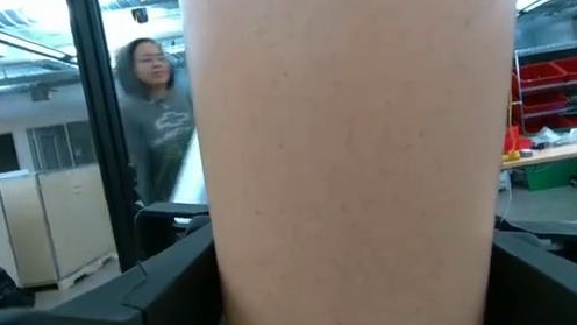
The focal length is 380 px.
the surface at (109, 169) depth estimate ... 575 mm
the surface at (241, 301) depth estimate ... 77 mm
the surface at (236, 211) depth estimate ... 71 mm
the surface at (142, 297) depth estimate ... 63 mm
the surface at (79, 139) depth estimate ... 4474 mm
